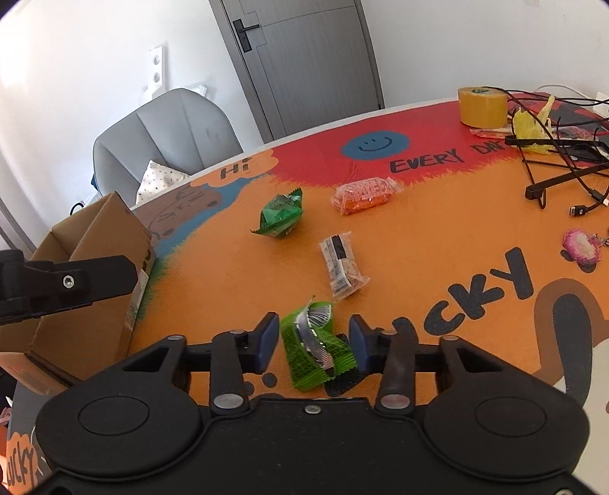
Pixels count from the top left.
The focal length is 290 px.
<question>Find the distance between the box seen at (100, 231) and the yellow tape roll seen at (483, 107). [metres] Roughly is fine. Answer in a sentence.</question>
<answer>The yellow tape roll seen at (483, 107) lies at a distance from the box seen at (100, 231) of about 0.49 meters.</answer>
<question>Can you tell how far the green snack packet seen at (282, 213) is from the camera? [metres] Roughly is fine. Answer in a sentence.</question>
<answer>The photo places the green snack packet seen at (282, 213) at a depth of 0.25 meters.</answer>
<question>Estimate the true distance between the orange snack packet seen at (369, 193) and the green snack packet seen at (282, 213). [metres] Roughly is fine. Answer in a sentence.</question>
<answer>A straight line from the orange snack packet seen at (369, 193) to the green snack packet seen at (282, 213) would be 0.08 meters long.</answer>
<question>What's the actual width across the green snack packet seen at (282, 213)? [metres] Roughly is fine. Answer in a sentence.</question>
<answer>The breadth of the green snack packet seen at (282, 213) is about 0.03 meters.</answer>
